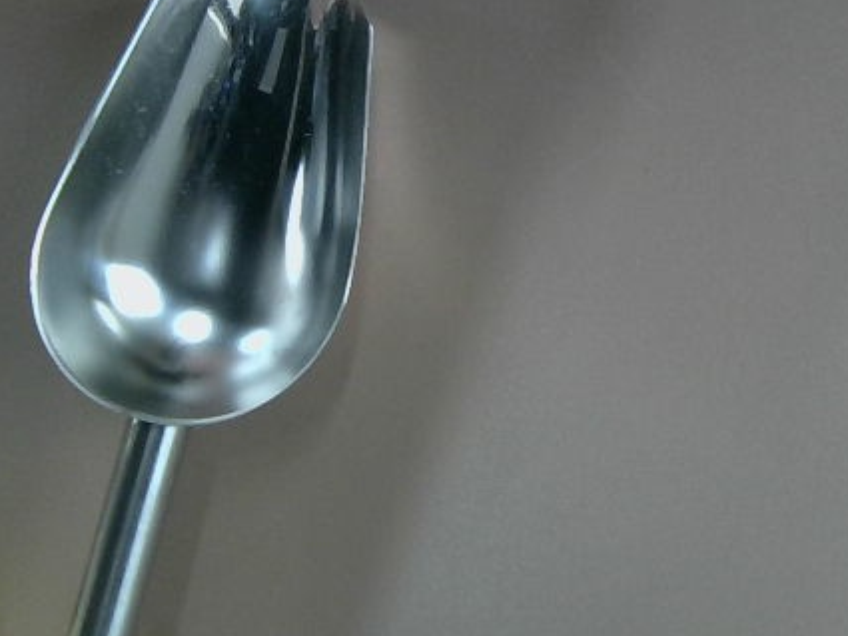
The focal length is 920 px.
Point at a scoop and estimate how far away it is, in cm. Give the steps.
Pixel: (194, 248)
Endpoints: (33, 267), (285, 387)
Size in pixels = sqrt((285 - 33)^2 + (387 - 267)^2) = 279 px
True size: about 8.4 cm
Distance from the camera = focal length * true size / size in pixels = 920 * 8.4 / 279 = 27.7 cm
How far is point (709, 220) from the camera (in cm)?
30.7
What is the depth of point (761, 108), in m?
0.304
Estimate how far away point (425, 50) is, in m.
0.309
